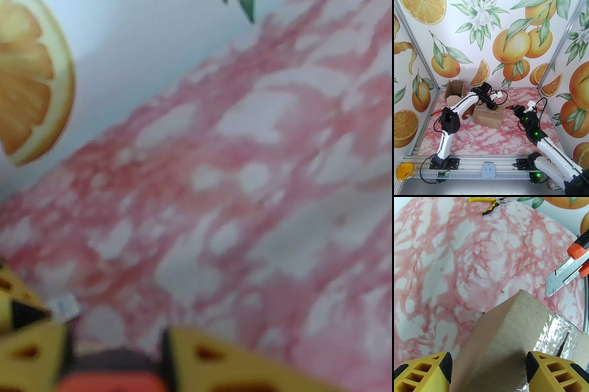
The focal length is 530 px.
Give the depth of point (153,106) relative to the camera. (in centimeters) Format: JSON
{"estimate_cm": 59.2}
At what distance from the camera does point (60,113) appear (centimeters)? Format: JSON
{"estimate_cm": 64.3}
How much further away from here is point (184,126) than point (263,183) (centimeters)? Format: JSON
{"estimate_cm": 10.5}
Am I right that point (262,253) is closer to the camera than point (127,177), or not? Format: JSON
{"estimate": true}
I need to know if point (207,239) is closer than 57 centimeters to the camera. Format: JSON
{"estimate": true}
